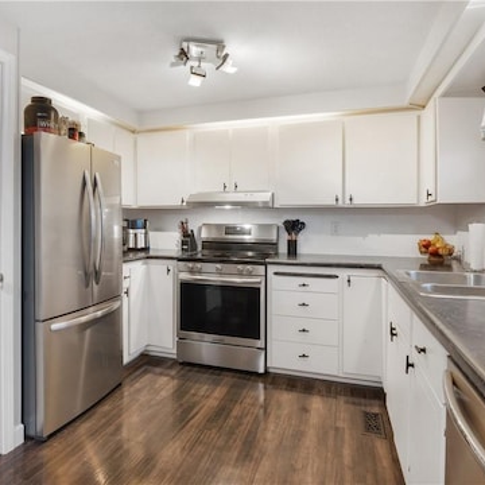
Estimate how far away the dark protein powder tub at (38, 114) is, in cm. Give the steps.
Opposite edges: (41, 95), (41, 131)
Real size: about 20.9 cm
Size in the image = 131 - 95 = 36 px
Focal length: about 370 px
Depth = focal length * real size / size in the image = 370 * 20.9 / 36 = 214.8 cm
